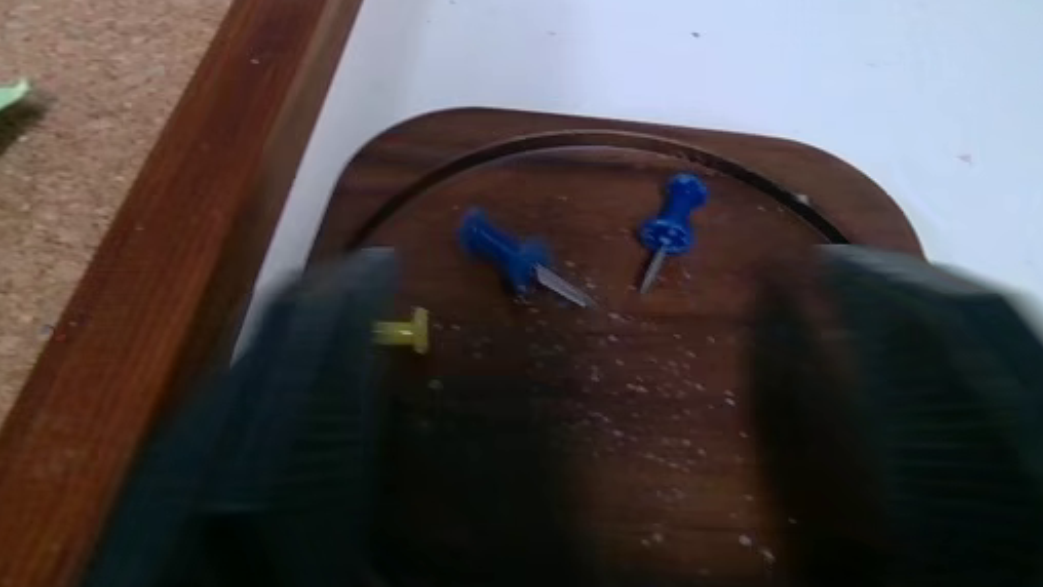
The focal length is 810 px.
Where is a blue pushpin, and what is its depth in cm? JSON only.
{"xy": [522, 259], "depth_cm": 12.9}
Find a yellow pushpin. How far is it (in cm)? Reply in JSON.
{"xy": [403, 339], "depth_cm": 12.0}
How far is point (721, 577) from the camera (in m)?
0.100
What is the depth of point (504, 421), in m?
0.114
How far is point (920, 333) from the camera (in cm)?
7.8
